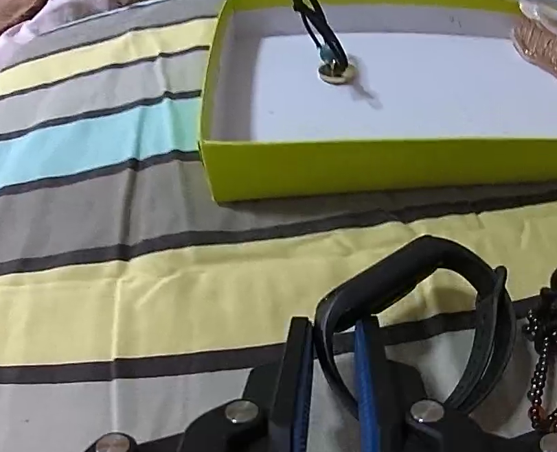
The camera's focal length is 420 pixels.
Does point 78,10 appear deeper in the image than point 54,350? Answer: yes
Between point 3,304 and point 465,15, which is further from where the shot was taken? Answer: point 465,15
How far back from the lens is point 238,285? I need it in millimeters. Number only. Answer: 160
